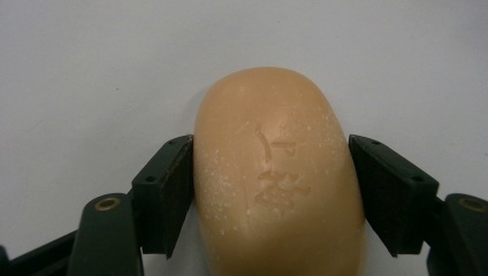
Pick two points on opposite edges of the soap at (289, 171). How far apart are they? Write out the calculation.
True size ~ 5.0 cm
Endpoints: (195, 171), (353, 171)
Apparent size = 353 - 195 = 158 px
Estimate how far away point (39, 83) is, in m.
0.12
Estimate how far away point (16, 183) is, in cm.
10.6
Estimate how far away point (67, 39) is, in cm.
13.3
